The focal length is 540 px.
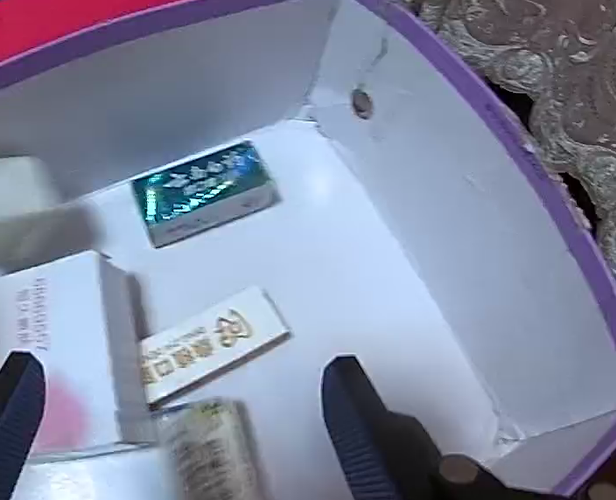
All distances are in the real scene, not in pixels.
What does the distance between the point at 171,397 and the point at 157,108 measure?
0.146 metres

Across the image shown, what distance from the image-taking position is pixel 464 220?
26.1 centimetres

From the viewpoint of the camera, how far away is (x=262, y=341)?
0.259 metres

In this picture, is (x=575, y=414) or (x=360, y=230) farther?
(x=360, y=230)

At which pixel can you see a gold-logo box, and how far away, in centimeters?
(221, 345), 25.3 centimeters

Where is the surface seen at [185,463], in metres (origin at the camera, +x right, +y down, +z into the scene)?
(-0.050, 0.096, 0.223)

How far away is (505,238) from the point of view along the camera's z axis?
239 mm

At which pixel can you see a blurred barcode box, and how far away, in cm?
(217,481), 21.9 cm

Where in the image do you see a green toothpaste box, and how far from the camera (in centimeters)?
[204,192], 27.4 centimeters

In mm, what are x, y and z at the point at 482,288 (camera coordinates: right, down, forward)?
(90, 20, 264)

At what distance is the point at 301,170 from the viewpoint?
32.1 cm

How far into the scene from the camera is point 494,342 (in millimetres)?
267

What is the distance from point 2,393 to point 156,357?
0.523ft

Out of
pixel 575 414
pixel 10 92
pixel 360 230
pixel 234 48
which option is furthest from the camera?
pixel 360 230

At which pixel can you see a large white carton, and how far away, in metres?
(64, 350), 0.209 metres

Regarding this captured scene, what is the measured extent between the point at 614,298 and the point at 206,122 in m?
0.227

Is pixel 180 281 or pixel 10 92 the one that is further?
pixel 180 281

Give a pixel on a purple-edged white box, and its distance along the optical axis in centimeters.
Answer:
(563, 236), 20.7 centimeters

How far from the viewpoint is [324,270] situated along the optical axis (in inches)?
11.72

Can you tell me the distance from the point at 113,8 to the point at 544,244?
0.220 m

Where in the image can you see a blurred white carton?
[7,210]

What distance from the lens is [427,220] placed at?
0.935ft

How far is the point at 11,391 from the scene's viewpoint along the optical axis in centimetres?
8.9
